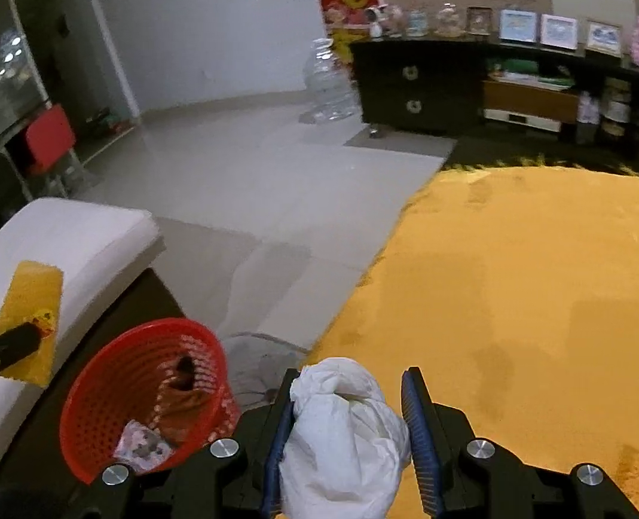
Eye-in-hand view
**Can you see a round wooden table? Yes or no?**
no

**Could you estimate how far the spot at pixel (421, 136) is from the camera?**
That's 1451 mm.

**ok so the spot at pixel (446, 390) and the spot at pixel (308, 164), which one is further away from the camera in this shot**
The spot at pixel (308, 164) is the more distant one.

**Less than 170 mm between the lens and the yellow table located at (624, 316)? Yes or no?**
no

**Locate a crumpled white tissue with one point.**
(344, 442)

